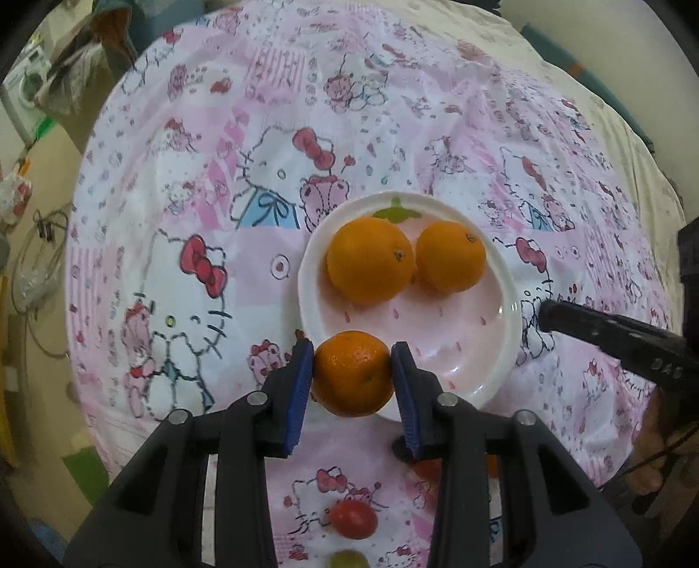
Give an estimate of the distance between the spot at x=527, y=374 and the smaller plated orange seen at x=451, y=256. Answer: 14.7 cm
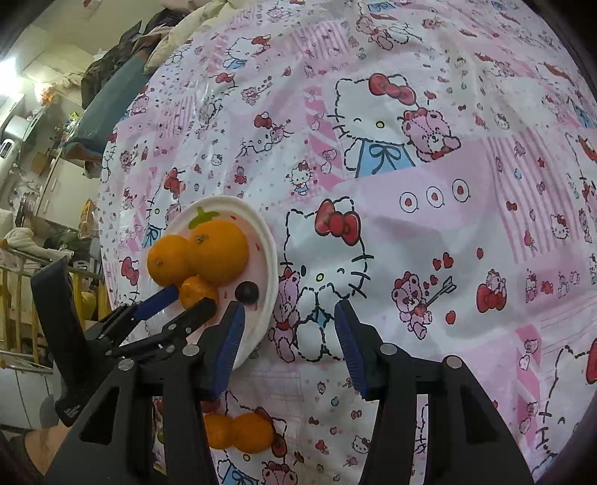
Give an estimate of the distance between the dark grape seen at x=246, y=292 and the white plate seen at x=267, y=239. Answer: 5.3 cm
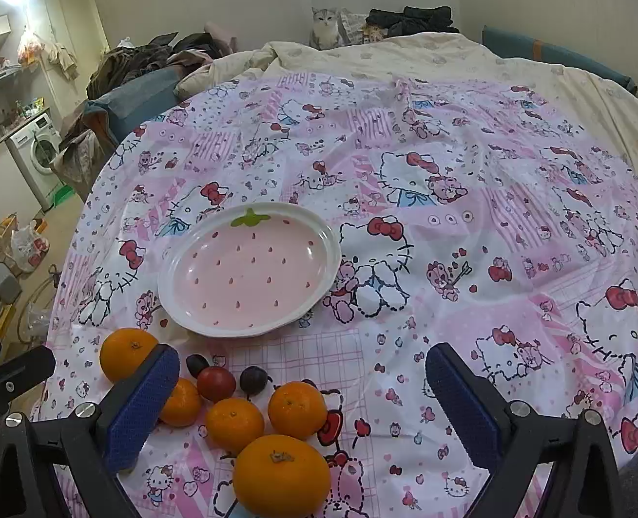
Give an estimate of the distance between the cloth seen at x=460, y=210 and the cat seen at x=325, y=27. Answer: 125.1 cm
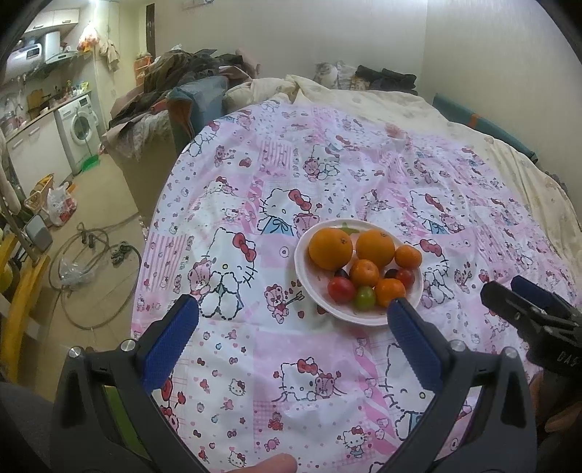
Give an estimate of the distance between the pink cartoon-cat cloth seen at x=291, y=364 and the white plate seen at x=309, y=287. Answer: 9.7 cm
